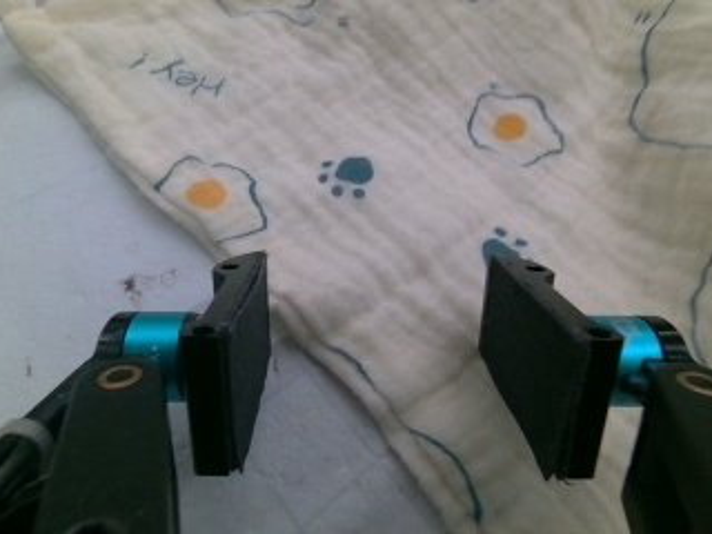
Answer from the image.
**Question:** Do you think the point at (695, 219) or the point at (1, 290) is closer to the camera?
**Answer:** point at (1, 290)

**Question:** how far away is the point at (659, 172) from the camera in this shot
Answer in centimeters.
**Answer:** 15.3

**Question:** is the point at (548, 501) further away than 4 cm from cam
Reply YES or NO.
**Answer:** YES

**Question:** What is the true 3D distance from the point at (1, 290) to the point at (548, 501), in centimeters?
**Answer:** 12.9

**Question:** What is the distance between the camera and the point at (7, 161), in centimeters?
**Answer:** 12.7

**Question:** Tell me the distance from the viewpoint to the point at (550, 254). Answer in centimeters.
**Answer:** 12.9

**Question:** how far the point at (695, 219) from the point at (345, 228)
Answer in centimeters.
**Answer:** 10.2

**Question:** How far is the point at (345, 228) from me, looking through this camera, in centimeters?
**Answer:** 11.0

